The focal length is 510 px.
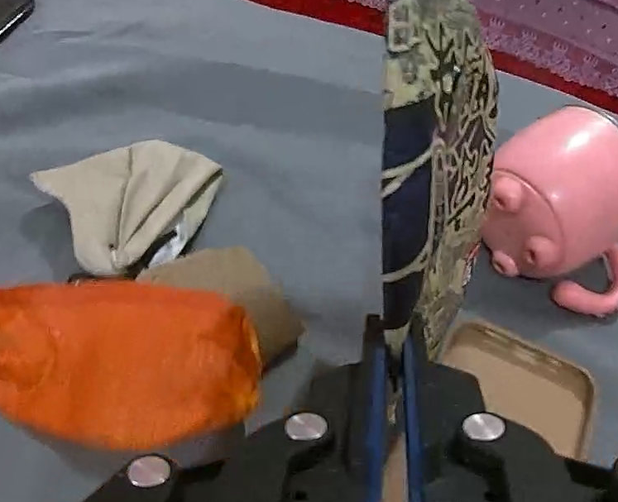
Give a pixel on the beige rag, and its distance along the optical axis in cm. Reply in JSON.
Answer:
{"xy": [133, 198], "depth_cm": 22.4}

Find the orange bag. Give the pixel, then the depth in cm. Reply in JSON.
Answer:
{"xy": [100, 368], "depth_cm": 17.6}

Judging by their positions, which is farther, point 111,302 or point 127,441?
point 111,302

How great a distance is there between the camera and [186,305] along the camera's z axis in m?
0.19

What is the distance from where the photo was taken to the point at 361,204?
0.26 m

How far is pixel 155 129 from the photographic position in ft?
0.93

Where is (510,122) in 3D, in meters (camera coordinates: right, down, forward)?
(0.131, -0.083, 0.308)

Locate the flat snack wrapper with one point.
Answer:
[439,141]

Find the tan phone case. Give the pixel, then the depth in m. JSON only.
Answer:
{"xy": [522, 380], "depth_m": 0.200}

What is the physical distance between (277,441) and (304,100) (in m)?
0.25

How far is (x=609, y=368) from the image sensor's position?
0.21 meters

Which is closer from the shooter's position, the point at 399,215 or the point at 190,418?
the point at 399,215

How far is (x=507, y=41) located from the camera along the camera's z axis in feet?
3.22

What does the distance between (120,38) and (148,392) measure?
270 millimetres

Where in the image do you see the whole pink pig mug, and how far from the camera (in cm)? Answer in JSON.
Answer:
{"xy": [567, 203], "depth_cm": 20.4}

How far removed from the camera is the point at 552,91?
34.6 centimetres

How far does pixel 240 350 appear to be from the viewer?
18.0 centimetres

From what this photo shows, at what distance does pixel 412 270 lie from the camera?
0.10m

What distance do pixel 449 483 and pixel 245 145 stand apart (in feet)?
0.79

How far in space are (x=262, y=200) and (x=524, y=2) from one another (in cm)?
93.2

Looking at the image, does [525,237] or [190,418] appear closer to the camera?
[190,418]

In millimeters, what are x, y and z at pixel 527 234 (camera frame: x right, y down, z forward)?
(97, -6, 214)
